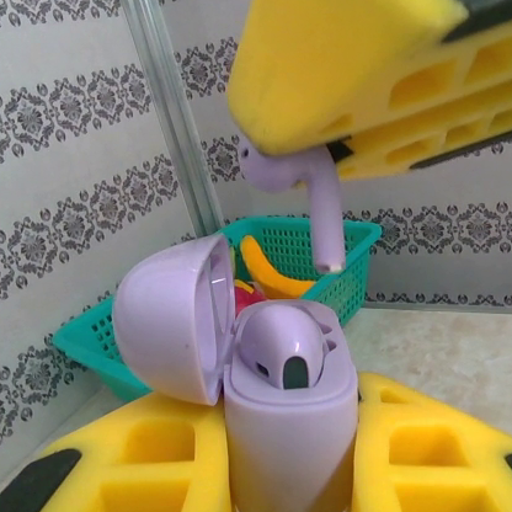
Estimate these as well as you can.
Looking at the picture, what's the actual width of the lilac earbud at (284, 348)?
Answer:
1.3 centimeters
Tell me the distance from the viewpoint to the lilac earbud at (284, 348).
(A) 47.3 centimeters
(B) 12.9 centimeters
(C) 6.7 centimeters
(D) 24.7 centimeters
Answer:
(C) 6.7 centimeters
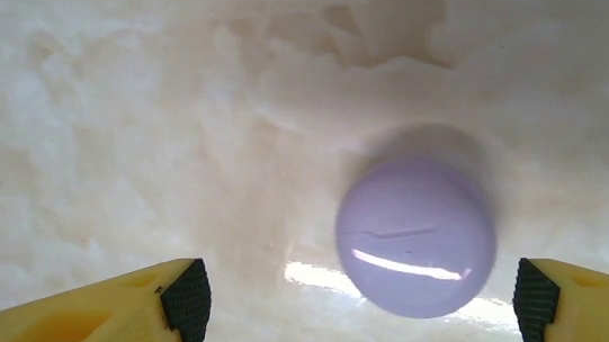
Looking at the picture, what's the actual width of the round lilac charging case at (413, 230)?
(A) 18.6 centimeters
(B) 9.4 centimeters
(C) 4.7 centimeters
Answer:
(C) 4.7 centimeters
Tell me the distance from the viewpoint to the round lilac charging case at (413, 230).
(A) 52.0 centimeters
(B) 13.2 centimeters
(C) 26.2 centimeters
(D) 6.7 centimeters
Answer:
(B) 13.2 centimeters
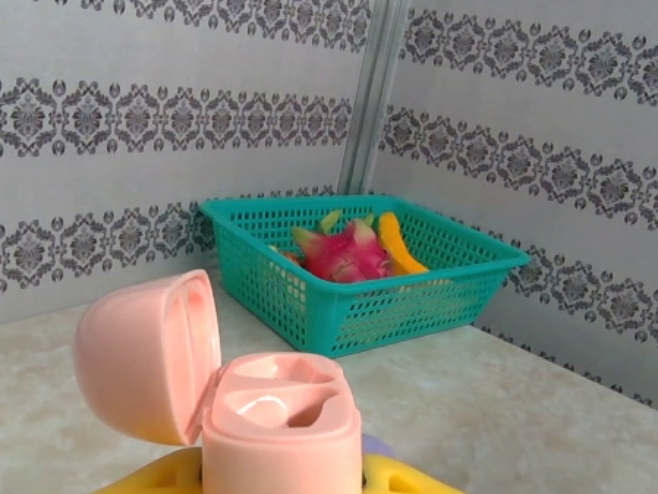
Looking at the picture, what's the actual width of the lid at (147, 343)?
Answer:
2.3 centimeters
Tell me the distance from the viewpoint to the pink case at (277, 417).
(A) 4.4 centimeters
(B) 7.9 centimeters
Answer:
(B) 7.9 centimeters
